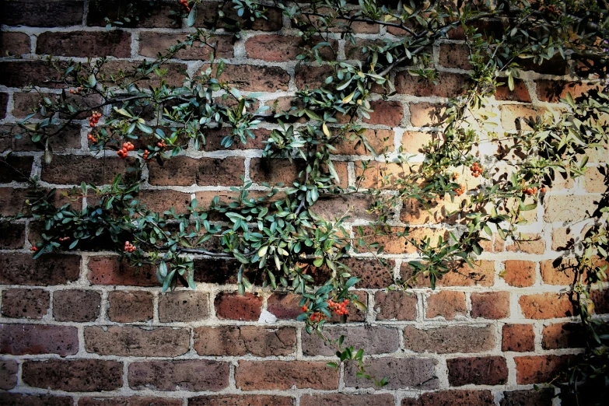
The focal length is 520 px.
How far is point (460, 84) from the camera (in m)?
1.09
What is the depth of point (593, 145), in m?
1.08
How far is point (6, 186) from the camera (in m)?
1.03
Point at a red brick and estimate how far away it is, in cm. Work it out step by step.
Pixel: (136, 341)
Edge pixels: (85, 340), (188, 342)
Apparent span = sqrt((188 - 85)^2 + (342 - 340)^2) = 103 px
Physical span ≈ 20.3 cm
Distance = focal length * physical span / apparent span = 520 * 20.3 / 103 = 102.5 cm
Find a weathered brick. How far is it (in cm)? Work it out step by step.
Pixel: (285, 375)
Edge pixels: (235, 375), (337, 376)
Apparent span = sqrt((337 - 235)^2 + (376 - 375)^2) = 102 px
Physical span ≈ 20.5 cm
Distance = focal length * physical span / apparent span = 520 * 20.5 / 102 = 104.5 cm
